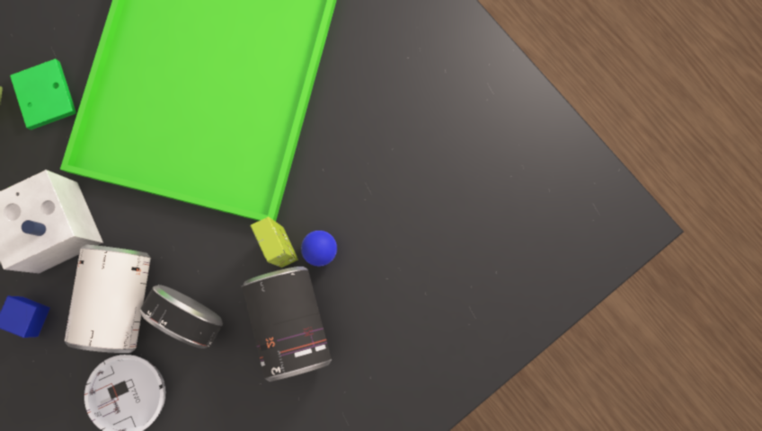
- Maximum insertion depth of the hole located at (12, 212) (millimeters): 6 mm
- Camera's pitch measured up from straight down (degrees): 8°
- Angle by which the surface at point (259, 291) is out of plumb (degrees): 66°
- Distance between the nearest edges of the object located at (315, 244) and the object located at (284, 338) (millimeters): 8 mm
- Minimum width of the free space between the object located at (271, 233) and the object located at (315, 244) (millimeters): 8 mm
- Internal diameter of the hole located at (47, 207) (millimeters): 16 mm
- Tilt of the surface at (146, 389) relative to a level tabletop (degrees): 0°
